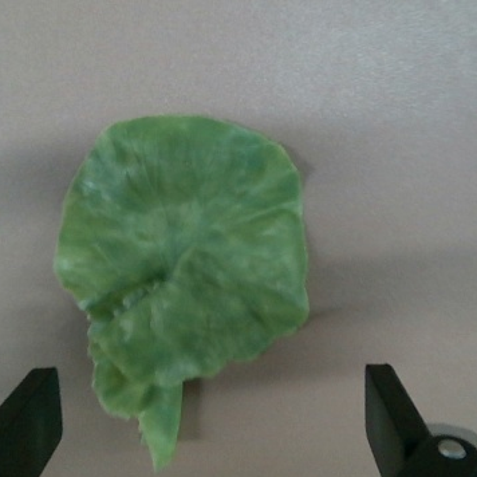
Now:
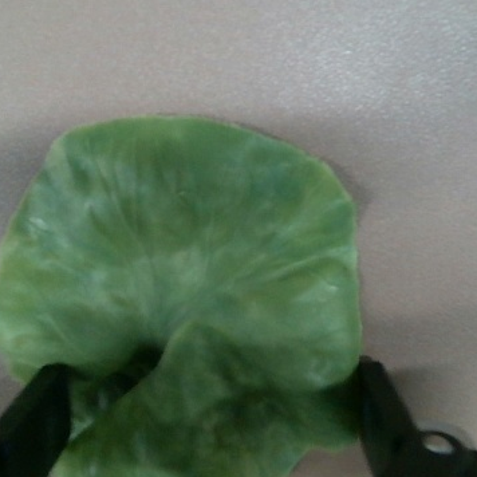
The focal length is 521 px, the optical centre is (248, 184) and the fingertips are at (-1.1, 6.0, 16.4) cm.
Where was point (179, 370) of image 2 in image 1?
[184, 280]
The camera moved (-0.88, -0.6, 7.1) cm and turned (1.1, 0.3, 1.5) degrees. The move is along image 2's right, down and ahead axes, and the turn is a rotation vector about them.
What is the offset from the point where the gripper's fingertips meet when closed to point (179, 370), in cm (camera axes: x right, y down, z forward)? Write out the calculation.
Same point in image 1: (184, 280)
Lens distortion: small
Without the rotation = (184, 280) rotated by (-1.1, -0.3, -1.5) degrees = (184, 292)
Shift in y = 292 - 370 = -78 px
Pixels from centre = 292 - 184 = 108 px
Depth = (focal length * move down - pixels from centre * move ahead) / shift = (521 * (-0.6) - 108 * 7.1) / (-78) = (-312.6 - 766.8) / (-78) = -1079.4 / (-78) = 13.8 cm
Right of the camera = (x - centre x) * depth / focal length = (179 - 248) * 13.8 / 521 = -1.8 cm
Down from the camera = (y - centre y) * depth / focal length = (370 - 184) * 13.8 / 521 = 4.9 cm
From the fingertips = (right, down, depth) - fingertips = (-1.8, 4.9, 13.8) - (-1.1, 6.0, 16.4) = (-0.7, -1.1, -2.6) cm
Between the fingers? maybe
